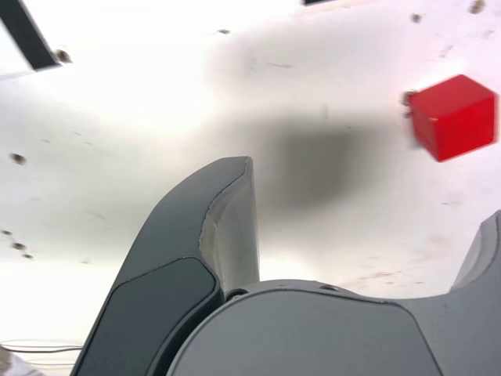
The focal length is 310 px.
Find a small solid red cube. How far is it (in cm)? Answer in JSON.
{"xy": [452, 113], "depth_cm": 19.8}
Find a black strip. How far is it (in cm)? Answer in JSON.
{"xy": [14, 16], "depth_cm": 19.0}
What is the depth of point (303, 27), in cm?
20.0
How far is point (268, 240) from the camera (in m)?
0.325
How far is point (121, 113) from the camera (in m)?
0.232
